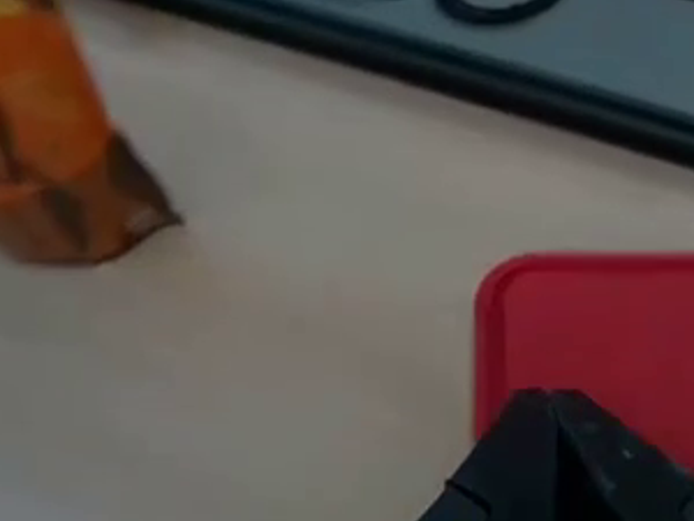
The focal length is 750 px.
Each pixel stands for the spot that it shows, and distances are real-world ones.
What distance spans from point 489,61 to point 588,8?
47.75 inches

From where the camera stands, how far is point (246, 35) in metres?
0.472

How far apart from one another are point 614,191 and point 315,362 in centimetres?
23.7

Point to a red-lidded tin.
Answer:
(692, 392)

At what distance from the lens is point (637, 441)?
80 millimetres

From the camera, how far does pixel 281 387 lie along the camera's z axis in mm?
209

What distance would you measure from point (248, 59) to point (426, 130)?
0.119m

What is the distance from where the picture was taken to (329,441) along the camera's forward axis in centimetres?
20.0

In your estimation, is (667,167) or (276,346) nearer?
(276,346)

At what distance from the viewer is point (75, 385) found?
22.0 centimetres

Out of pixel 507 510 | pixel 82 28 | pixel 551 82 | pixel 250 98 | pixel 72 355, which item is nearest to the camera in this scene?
pixel 507 510

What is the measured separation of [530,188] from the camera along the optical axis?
0.393 m

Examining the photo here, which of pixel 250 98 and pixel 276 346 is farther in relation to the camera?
pixel 250 98

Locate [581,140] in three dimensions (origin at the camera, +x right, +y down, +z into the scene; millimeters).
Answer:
(130, -67, 401)

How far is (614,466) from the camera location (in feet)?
0.242

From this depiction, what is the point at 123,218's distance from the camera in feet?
0.736

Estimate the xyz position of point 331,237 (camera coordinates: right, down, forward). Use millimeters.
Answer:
(-4, -7, 230)

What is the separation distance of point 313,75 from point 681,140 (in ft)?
0.700
